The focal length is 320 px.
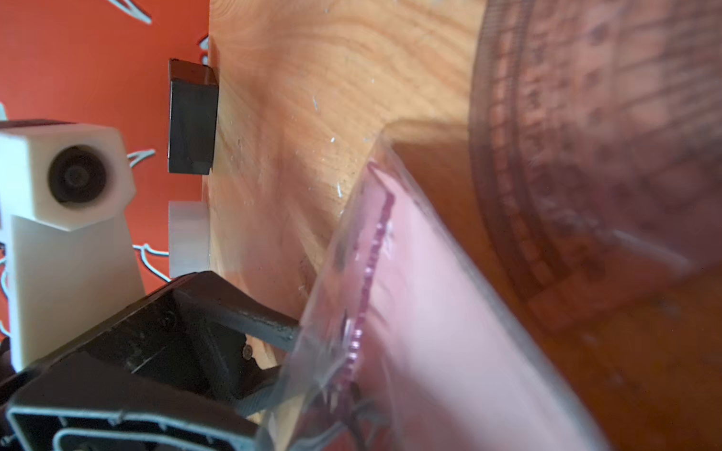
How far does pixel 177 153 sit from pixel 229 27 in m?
0.140

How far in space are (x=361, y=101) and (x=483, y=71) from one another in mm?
44

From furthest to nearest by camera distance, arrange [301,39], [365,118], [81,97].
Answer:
[81,97]
[301,39]
[365,118]

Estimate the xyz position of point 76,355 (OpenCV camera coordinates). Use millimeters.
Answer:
(-94, 40, 99)

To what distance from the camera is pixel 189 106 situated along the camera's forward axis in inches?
12.36

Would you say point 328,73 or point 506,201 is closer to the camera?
point 506,201

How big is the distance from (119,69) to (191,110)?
171mm

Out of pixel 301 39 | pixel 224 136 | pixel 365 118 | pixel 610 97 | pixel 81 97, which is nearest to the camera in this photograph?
pixel 610 97

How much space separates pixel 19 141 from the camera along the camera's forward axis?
96mm

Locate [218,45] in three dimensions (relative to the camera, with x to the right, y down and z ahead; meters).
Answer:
(-0.150, -0.176, 0.320)

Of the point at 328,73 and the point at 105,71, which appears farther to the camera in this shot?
the point at 105,71

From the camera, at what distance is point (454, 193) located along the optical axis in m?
0.070

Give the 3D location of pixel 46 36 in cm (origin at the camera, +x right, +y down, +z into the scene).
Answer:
(-36.7, -20.6, 33.8)

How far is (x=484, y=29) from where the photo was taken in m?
0.063

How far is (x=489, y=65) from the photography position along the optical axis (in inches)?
2.45

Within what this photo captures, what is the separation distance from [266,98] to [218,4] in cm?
21.7

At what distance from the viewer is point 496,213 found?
62mm

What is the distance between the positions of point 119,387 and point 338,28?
129mm

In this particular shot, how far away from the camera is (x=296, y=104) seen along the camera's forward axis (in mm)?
144

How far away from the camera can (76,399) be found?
8.8cm

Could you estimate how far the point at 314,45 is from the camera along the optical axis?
0.127m

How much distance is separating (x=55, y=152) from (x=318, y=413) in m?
0.120

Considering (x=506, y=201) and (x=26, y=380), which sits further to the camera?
(x=26, y=380)
